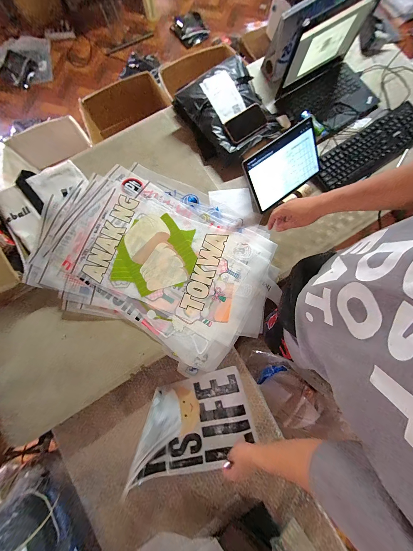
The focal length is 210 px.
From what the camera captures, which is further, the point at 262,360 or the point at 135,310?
the point at 262,360

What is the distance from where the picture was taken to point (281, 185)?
741 millimetres

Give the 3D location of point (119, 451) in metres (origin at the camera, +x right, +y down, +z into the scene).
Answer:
(-0.276, 0.559, 0.680)

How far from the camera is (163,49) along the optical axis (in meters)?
1.937

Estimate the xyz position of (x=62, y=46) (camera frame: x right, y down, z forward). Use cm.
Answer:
(-124.0, -196.6, 183.5)

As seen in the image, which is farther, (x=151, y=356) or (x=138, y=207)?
(x=138, y=207)

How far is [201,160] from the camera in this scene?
74.0cm

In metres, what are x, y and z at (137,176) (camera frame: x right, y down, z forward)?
(-0.238, -0.343, 0.739)

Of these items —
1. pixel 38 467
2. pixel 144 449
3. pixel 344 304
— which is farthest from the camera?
pixel 38 467

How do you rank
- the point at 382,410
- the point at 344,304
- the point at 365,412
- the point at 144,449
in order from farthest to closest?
the point at 144,449, the point at 344,304, the point at 365,412, the point at 382,410

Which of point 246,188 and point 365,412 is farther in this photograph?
point 246,188

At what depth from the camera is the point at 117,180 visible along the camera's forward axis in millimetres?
718

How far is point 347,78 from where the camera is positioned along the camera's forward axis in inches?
31.97

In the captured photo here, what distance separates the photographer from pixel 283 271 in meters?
0.676

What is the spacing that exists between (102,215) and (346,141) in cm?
87.0

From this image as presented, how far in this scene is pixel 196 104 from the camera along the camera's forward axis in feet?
2.260

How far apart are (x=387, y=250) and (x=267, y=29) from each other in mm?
1505

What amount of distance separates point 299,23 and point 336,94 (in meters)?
0.253

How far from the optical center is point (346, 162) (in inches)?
28.83

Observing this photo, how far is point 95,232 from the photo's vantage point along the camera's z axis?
0.661 meters

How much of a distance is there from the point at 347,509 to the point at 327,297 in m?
0.284

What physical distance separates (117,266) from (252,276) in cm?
41.6

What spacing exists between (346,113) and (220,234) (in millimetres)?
675
